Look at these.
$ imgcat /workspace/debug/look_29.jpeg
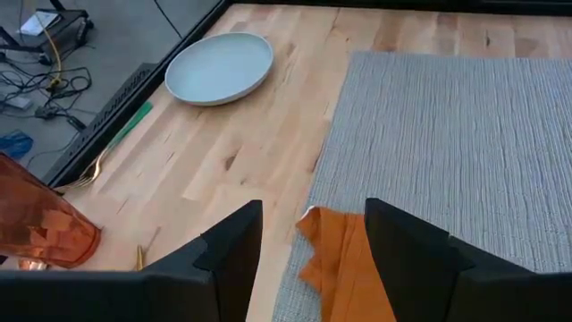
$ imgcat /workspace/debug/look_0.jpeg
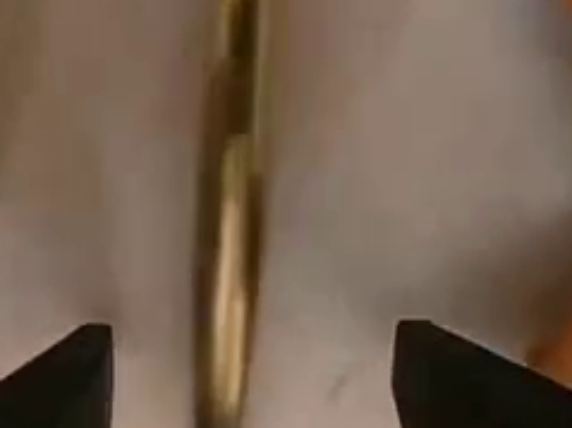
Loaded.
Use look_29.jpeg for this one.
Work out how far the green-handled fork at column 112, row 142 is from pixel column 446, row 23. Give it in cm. It's about 62.8 cm.
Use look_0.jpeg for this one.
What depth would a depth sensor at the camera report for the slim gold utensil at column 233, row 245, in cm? Somewhere near 10.0 cm.
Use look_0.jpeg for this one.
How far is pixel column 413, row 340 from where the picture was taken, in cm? It's roughly 10.4 cm from the lens.
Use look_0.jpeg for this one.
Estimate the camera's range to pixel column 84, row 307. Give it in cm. Its depth is about 10.2 cm.
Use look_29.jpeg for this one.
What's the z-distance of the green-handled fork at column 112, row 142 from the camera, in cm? The depth is 47.5 cm.
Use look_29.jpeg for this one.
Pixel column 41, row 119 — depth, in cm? It's 188.7 cm away.
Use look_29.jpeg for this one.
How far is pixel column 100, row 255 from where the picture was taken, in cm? 35.8 cm, roughly.
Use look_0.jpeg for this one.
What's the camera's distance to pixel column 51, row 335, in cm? That's 10.4 cm.
